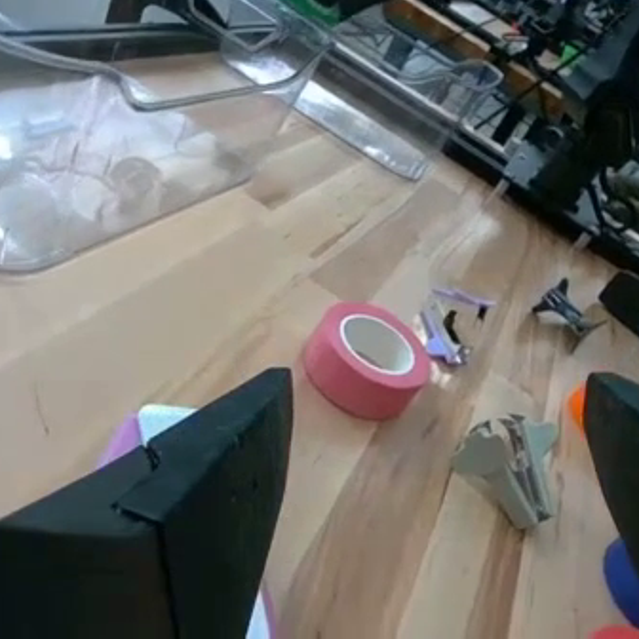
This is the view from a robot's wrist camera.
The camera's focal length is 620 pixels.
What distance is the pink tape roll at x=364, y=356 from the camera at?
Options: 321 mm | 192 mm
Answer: 321 mm
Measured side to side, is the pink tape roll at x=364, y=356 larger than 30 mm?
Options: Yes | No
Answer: Yes
